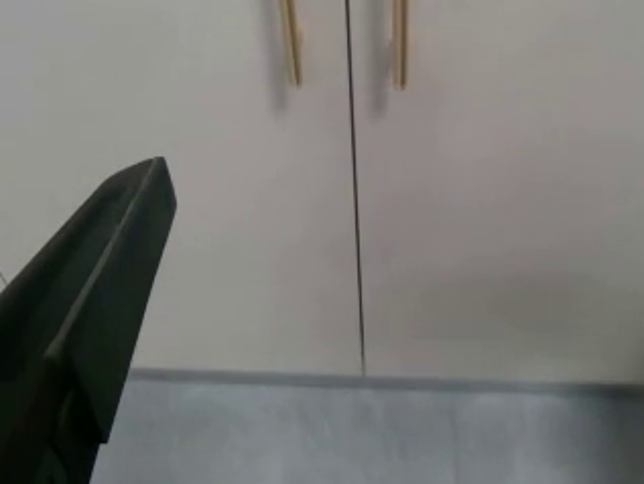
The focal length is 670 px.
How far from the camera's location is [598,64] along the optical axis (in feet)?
1.64

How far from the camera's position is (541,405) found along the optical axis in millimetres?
905

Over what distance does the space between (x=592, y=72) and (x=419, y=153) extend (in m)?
0.16

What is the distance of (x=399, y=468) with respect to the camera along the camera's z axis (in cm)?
86.7

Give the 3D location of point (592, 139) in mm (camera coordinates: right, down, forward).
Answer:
(231, -88, 552)

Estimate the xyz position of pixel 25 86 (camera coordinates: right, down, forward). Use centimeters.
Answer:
(-24.8, -13.1, 56.6)

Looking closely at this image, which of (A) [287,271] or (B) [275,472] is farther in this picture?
(B) [275,472]

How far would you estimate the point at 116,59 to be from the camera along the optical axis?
0.54 m

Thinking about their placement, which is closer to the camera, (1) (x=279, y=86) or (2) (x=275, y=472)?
(1) (x=279, y=86)

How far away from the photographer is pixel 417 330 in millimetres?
767

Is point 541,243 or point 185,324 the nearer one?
point 541,243

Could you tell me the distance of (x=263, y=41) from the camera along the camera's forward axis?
51.4 cm

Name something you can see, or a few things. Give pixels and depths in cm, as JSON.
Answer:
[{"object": "pale cabinet doors", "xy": [539, 96], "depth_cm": 52.6}]

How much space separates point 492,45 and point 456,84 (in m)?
0.04

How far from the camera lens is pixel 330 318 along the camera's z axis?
0.76 m

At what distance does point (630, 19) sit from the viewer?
0.47m

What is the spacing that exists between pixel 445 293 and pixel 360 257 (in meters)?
0.11

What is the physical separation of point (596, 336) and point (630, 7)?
0.41m
